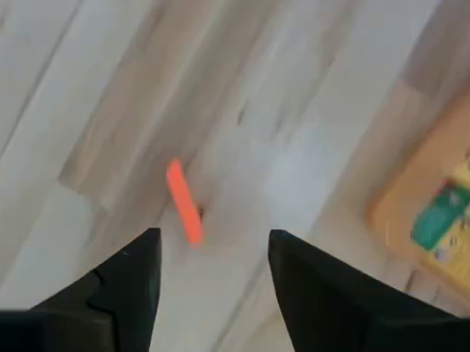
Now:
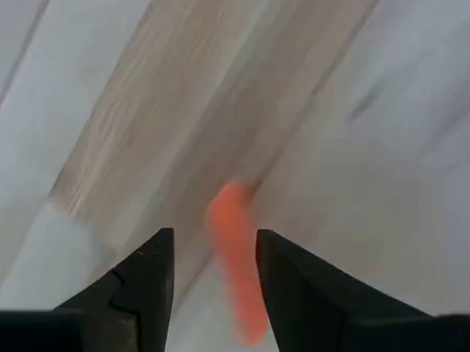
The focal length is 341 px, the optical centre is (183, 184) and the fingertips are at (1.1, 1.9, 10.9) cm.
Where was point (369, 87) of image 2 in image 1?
[246, 104]
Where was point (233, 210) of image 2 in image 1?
[176, 179]
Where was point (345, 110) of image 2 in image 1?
[234, 115]
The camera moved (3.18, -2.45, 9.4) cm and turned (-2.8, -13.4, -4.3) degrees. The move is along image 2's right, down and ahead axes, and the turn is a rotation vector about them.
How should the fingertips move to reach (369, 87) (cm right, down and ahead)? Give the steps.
Match in image 1: (246, 104)
Lens distortion: small, but the point shifts too little to triangulate reliably
Depth: about 12.1 cm
Right of the camera = (x - centre x) * depth / focal length = (369 - 183) * 12.1 / 341 = 6.6 cm
Down from the camera = (y - centre y) * depth / focal length = (87 - 184) * 12.1 / 341 = -3.4 cm
From the fingertips = (right, down, depth) - fingertips = (6.6, -3.4, 12.1) - (1.1, 1.9, 10.9) = (5.5, -5.3, 1.2) cm
Would the fingertips close on that exact spot? no
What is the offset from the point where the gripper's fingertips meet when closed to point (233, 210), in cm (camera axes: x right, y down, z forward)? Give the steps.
Match in image 1: (176, 179)
Lens distortion: small
Corrected for the turn = (176, 179) rotated by (2.8, 13.4, 4.3) degrees = (258, 164)
Parallax in y = 164 - 210 = -46 px
Pixels from centre = 164 - 184 = -20 px
Depth = (focal length * move down - pixels from centre * move ahead) / parallax = (341 * (-2.45) - (-20) * 9.4) / (-46) = (-835.45 - (-188)) / (-46) = -647.45 / (-46) = 14.1 cm
Right of the camera = (x - centre x) * depth / focal length = (233 - 183) * 14.1 / 341 = 2.1 cm
Down from the camera = (y - centre y) * depth / focal length = (210 - 184) * 14.1 / 341 = 1.1 cm
From the fingertips = (right, down, depth) - fingertips = (2.1, 1.1, 14.1) - (1.1, 1.9, 10.9) = (1.0, -0.8, 3.2) cm
Would the fingertips close on that exact spot? no
